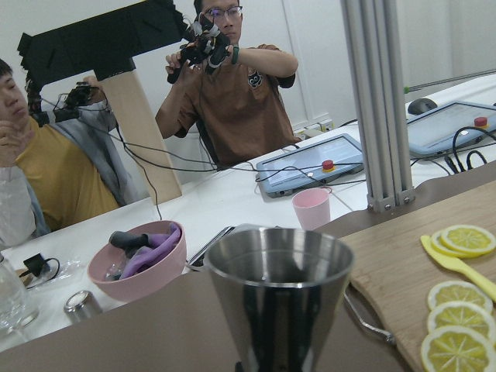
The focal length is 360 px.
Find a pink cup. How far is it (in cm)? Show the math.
Position in the image: (311, 203)
Opposite edges: (295, 210), (330, 208)
Apparent span = sqrt((330 - 295)**2 + (210 - 208)**2) = 35 px
Physical span ~ 6.9 cm
Depth = focal length * physical span / apparent span = 360 * 6.9 / 35 = 71.0 cm
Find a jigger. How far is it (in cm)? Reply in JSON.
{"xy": [298, 297], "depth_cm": 14.5}
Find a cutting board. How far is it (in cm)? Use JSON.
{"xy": [395, 274], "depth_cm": 42.5}
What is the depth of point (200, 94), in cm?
143.3
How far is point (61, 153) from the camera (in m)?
1.369
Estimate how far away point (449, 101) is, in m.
1.188
